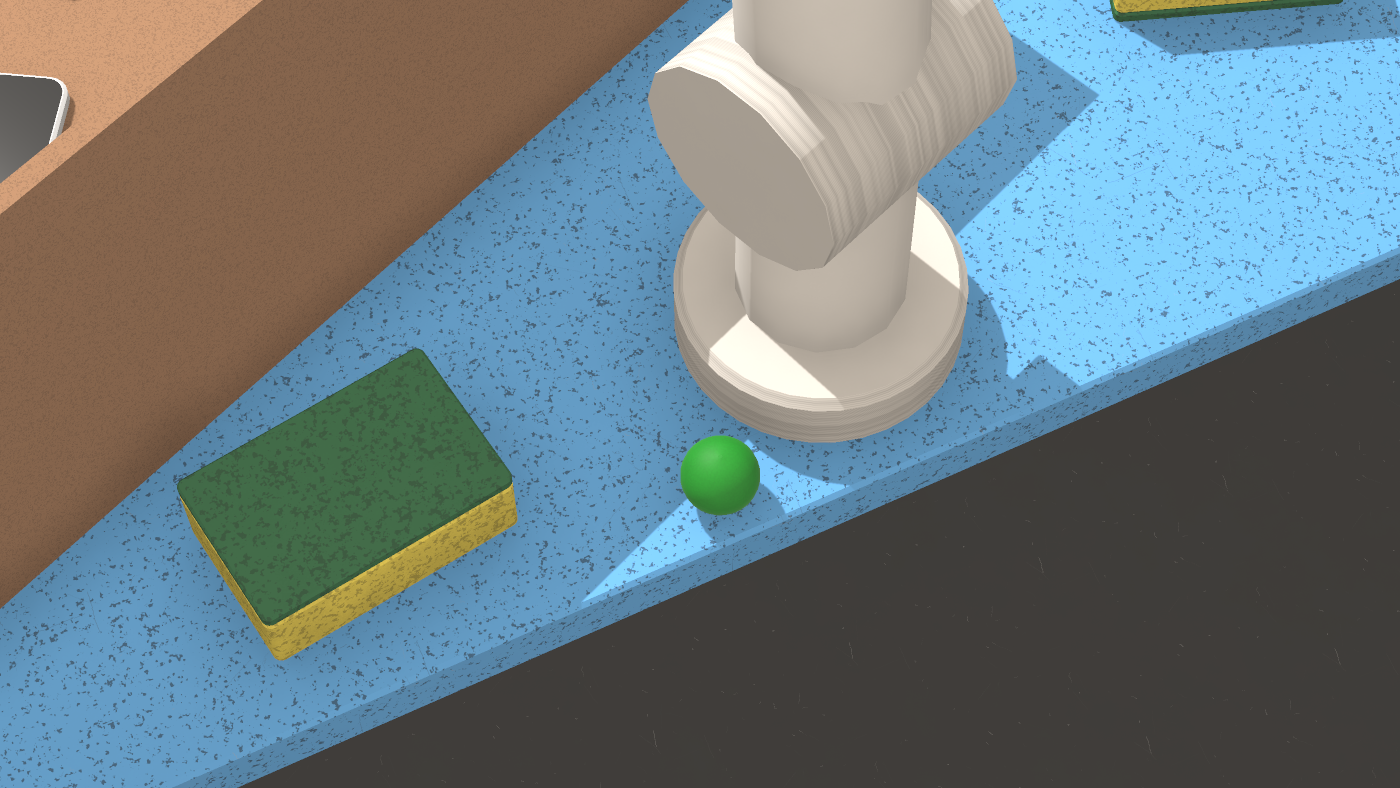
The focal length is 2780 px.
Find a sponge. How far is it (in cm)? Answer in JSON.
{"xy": [349, 503], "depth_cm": 110.7}
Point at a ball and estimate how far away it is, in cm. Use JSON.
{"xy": [720, 475], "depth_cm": 112.3}
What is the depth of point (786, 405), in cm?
113.8
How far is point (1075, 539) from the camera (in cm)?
217.4
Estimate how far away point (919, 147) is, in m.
1.022
